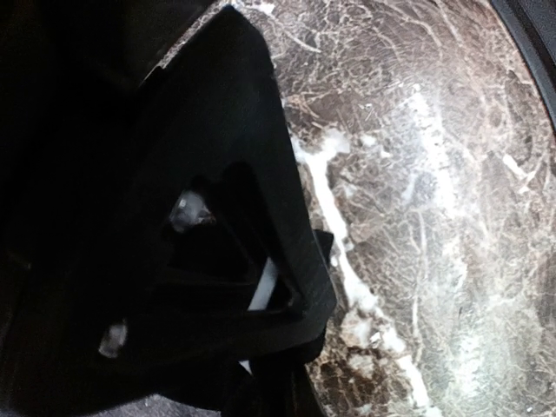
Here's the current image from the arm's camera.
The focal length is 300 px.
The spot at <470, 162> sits nine centimetres from the camera.
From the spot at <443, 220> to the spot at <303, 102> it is seven centimetres.
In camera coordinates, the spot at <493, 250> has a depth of eight centimetres.
